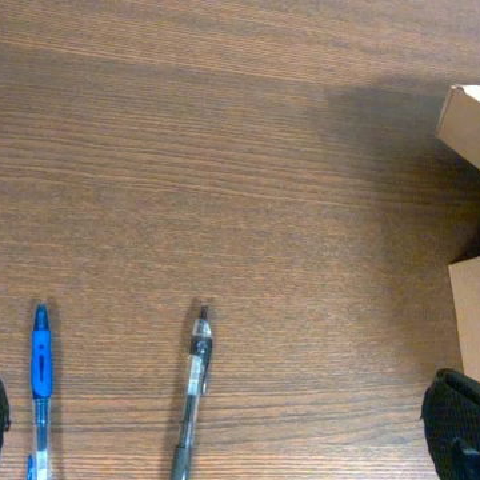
If the gripper must move away from the blue pen located at (42, 388), should it shift left or right in this view?
right
Is the blue pen located at (42, 388) more or less of a hazard to an arm working on the right side of the view than to one on the left?
less
